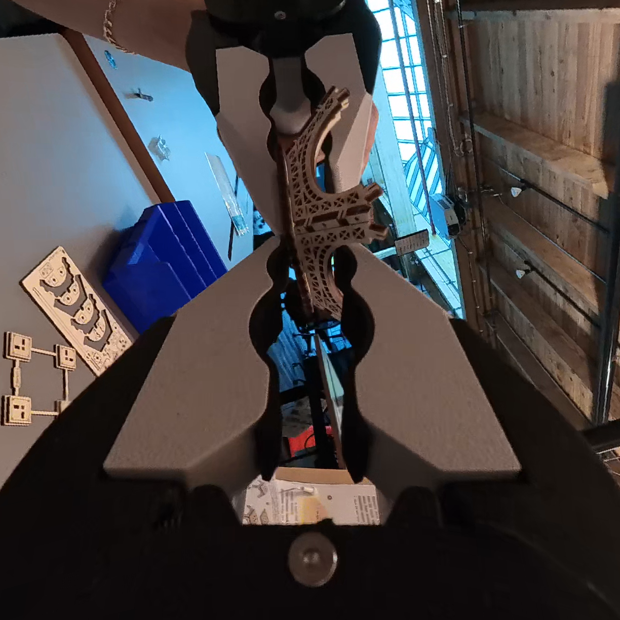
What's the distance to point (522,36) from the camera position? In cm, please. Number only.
373.9

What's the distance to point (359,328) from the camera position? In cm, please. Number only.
10.0

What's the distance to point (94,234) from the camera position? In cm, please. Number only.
56.4

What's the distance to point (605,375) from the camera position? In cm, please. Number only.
387.2

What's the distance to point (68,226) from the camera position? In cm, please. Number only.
51.1

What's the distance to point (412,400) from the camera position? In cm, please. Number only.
7.6

